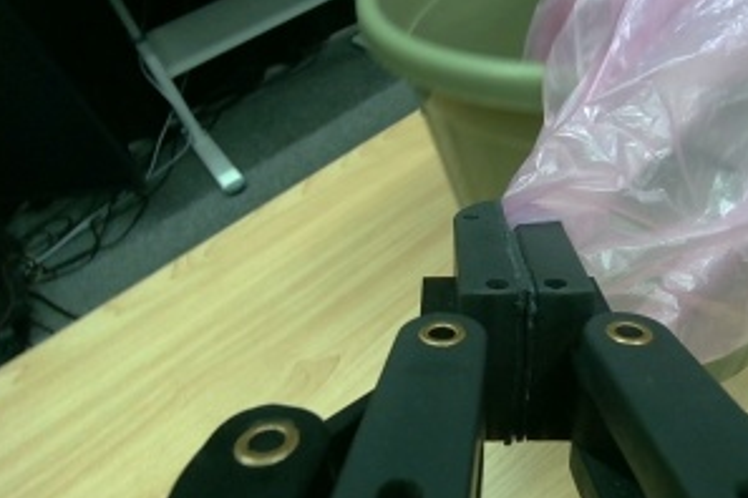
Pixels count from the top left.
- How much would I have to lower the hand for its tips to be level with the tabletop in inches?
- 7.2 in
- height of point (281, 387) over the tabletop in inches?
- 0.0 in
